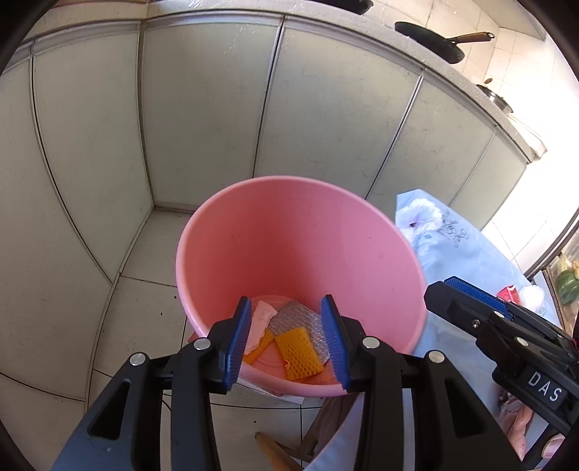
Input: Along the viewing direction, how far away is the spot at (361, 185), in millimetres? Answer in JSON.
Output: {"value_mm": 711}
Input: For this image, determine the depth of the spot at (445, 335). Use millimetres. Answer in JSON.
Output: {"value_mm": 164}
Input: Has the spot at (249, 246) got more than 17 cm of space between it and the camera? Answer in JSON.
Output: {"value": true}
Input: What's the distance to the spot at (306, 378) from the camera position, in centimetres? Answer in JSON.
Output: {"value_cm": 28.2}
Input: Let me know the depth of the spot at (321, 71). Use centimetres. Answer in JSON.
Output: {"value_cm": 43.4}
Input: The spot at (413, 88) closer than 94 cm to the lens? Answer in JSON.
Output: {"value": true}
